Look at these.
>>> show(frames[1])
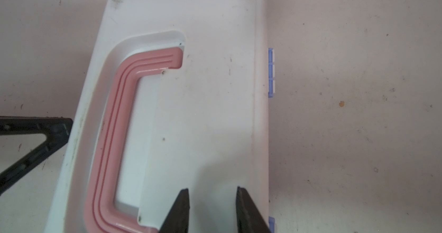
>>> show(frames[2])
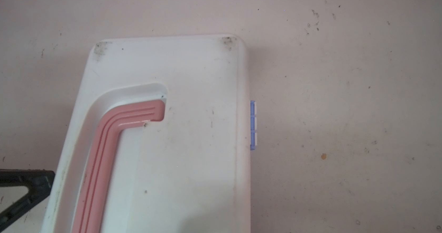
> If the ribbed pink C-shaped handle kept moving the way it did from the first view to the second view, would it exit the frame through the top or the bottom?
The bottom.
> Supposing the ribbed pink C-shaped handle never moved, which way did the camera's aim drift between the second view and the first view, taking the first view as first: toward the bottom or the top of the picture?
The top.
